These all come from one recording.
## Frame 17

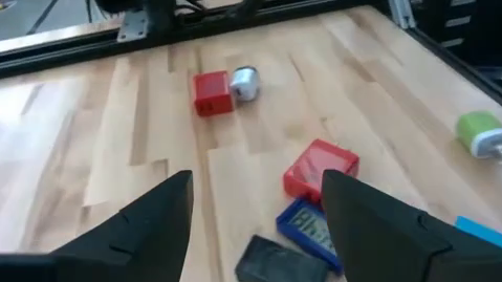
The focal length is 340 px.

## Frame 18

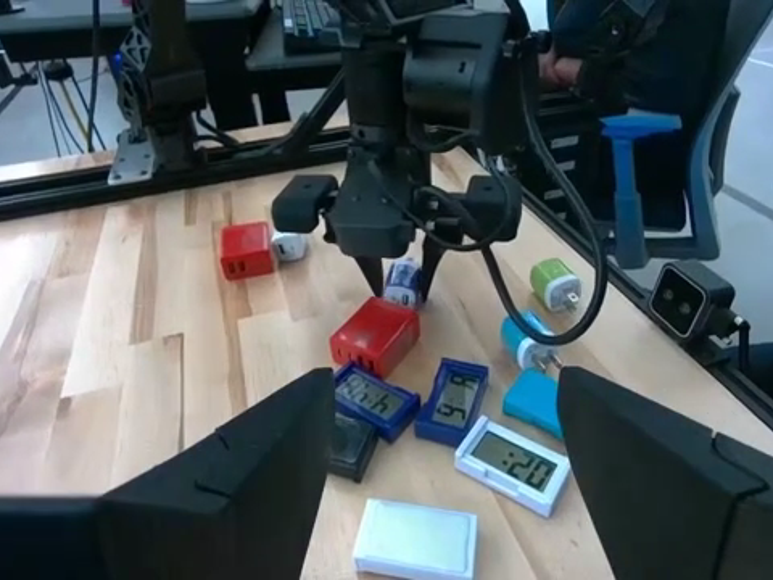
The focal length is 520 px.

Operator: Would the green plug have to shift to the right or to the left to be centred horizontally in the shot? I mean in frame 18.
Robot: left
